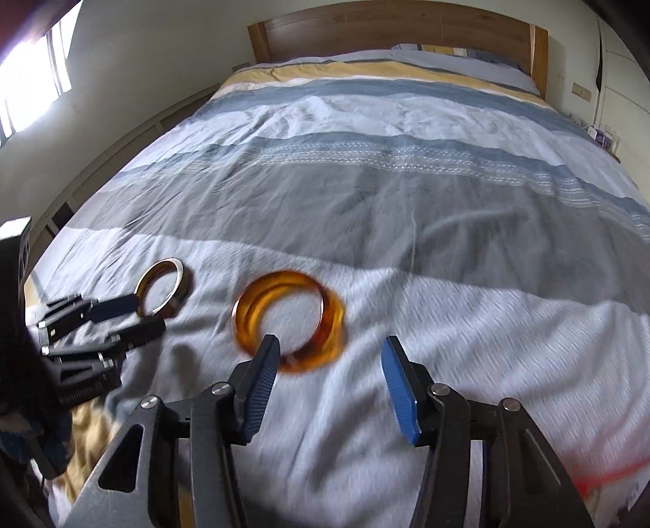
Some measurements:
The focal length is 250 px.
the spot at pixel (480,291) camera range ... 6.2in
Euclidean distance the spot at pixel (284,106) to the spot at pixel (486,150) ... 20.9in
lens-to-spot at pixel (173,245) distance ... 9.5in
